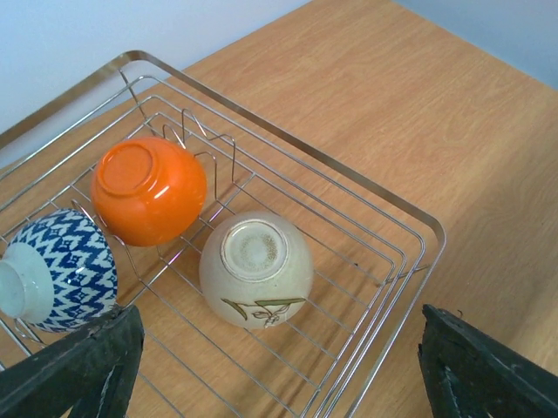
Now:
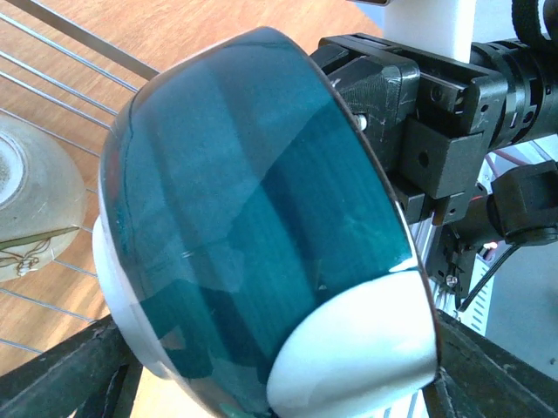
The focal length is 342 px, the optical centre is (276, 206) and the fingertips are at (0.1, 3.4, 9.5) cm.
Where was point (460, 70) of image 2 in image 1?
out of view
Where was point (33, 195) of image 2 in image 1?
[287, 271]
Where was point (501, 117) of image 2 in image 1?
out of view
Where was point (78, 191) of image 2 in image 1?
[310, 272]
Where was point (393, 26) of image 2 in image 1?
out of view
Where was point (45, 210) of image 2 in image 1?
[292, 283]
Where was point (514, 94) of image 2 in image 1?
out of view
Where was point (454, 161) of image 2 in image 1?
out of view
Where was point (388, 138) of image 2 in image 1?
out of view
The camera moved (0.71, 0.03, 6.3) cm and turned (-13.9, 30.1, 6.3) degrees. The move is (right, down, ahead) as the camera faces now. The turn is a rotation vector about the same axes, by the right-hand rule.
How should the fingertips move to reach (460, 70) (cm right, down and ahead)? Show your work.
Match in image 1: out of view, so can't triangulate
Estimated depth: about 12.6 cm
Right of the camera: about 6.9 cm
Down from the camera: about -5.1 cm
Offset = (right, down, depth) - fingertips = (6.9, -5.1, 12.6) - (0.1, 3.4, 9.5) = (6.8, -8.5, 3.1) cm
Between the fingers? no
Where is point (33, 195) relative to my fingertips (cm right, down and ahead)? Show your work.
Match in image 1: (287, 271)
Lens distortion: small
With the camera's turn undone = (287, 271) rotated by (13.9, -30.1, -6.3) degrees = (97, 197)
Shift in x = 97 - 33 = 64 px
Pixels from centre = 97 - 276 = -179 px
Depth = (focal length * move right - pixels from centre * move ahead) / shift = (342 * 0.71 - (-179) * 6.3) / 64 = (242.82 - (-1127.7)) / 64 = 1370.52 / 64 = 21.4 cm
Right of the camera: about -15.4 cm
Down from the camera: about -0.7 cm
Offset = (right, down, depth) - fingertips = (-15.4, -0.7, 21.4) - (0.1, 3.4, 9.5) = (-15.5, -4.1, 11.9) cm
Between the fingers? no
